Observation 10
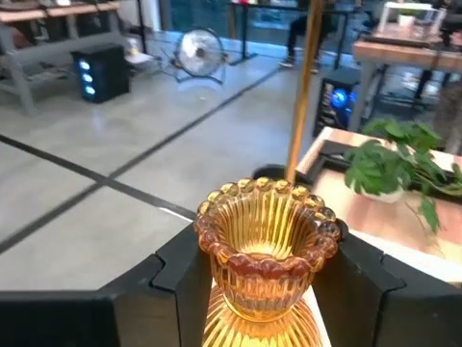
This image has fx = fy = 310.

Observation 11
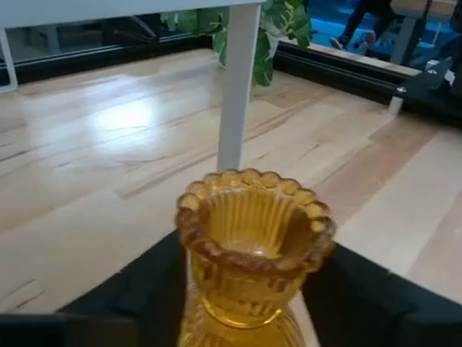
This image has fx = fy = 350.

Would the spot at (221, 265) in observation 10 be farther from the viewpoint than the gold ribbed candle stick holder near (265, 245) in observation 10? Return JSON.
{"estimate": false}
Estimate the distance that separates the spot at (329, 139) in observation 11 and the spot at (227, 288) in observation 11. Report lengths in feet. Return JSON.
{"estimate_ft": 0.9}
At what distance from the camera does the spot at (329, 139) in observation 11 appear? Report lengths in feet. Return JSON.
{"estimate_ft": 1.1}
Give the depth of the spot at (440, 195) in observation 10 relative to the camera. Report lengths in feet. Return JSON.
{"estimate_ft": 1.7}
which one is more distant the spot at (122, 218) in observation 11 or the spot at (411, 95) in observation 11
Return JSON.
{"estimate": "spot at (411, 95) in observation 11"}
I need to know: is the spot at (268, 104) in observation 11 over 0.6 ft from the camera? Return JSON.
{"estimate": true}
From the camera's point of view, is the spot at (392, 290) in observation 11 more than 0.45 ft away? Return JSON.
{"estimate": false}
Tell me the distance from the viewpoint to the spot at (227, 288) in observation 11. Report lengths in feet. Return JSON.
{"estimate_ft": 0.3}
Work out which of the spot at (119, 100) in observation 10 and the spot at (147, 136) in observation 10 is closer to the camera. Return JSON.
{"estimate": "spot at (147, 136) in observation 10"}
